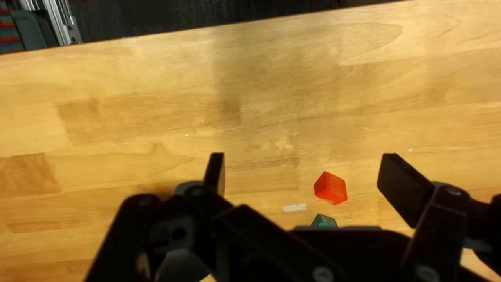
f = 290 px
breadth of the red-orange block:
5.2 cm
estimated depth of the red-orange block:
44.9 cm
